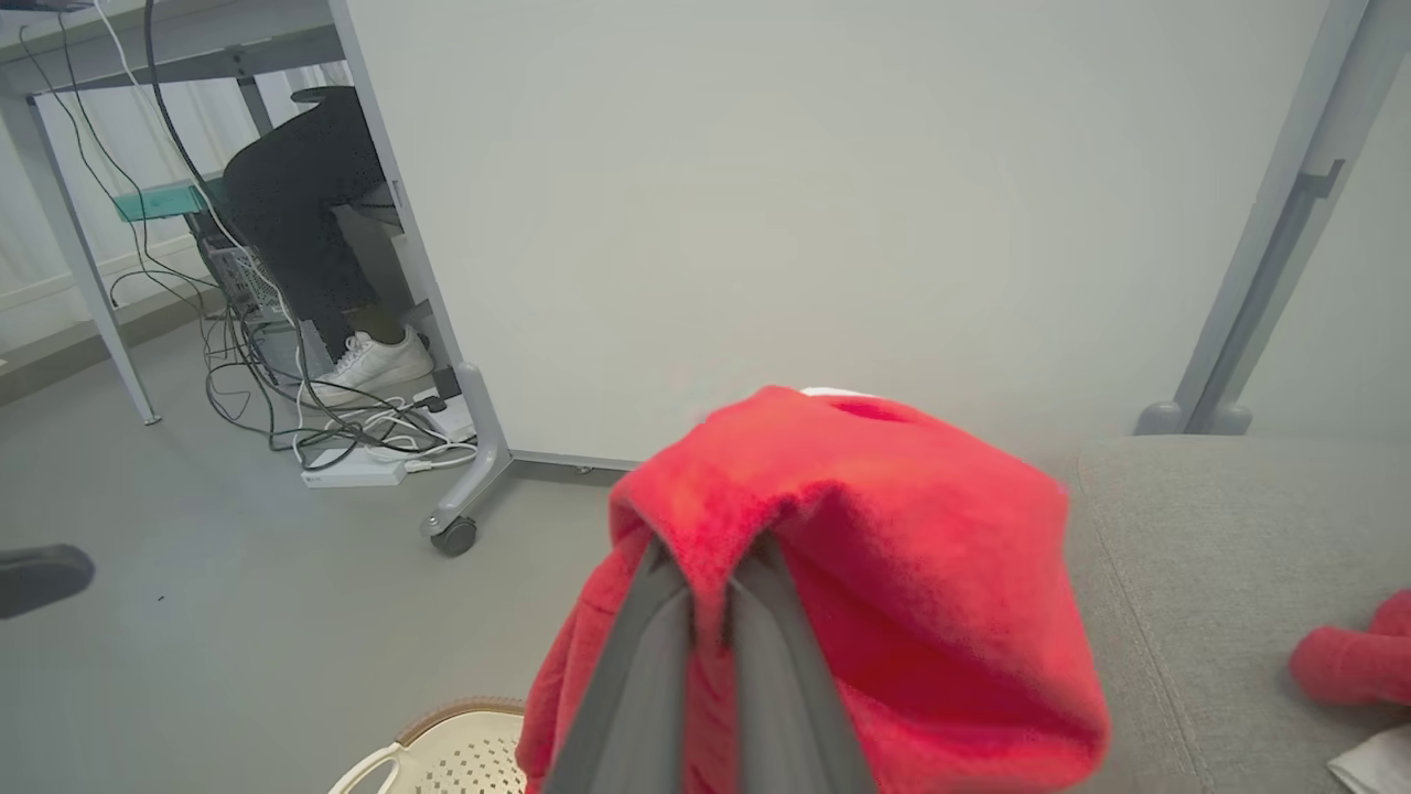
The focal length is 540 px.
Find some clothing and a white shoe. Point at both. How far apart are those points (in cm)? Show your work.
Clothing: pixel (305, 169), depth ≈ 116.1 cm
White shoe: pixel (379, 365), depth ≈ 137.5 cm
Gap in the image plane ≈ 40.6 cm
Depth gap = 137.5 - 116.1 = 21.4 cm
Straight-line distance = √(gap in the image plane² + depth gap²) = √(40.6² + 21.4²) = 45.9 cm
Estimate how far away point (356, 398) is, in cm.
134.9
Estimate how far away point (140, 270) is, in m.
1.68
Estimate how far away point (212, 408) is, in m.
1.36
